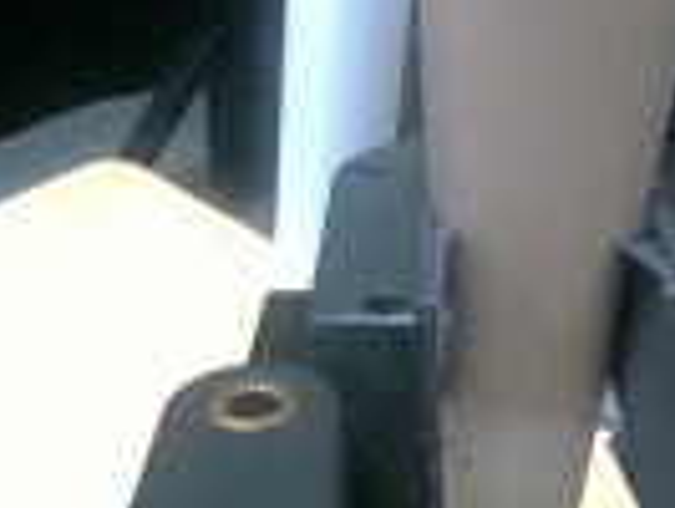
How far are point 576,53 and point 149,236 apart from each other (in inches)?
22.29

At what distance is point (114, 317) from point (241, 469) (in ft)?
1.689

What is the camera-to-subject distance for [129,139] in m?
1.628

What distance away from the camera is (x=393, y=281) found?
0.079 meters

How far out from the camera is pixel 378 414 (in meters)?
0.077

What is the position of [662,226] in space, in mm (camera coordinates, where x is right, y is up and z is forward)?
(26, 2, 87)

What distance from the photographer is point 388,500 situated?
80 mm

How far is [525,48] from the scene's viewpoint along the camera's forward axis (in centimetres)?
7.5

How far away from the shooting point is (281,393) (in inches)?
2.88

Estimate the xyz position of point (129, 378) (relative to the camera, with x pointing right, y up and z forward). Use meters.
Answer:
(-0.097, -0.058, 0.533)

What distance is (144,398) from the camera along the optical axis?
1.713 feet

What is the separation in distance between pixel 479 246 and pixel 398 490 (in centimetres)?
2.0

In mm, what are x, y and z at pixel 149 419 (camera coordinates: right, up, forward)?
(-83, -74, 510)

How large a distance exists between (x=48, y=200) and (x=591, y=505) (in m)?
0.358

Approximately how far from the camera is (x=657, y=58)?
75 millimetres

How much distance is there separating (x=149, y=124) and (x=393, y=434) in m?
1.574

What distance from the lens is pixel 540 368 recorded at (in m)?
0.092
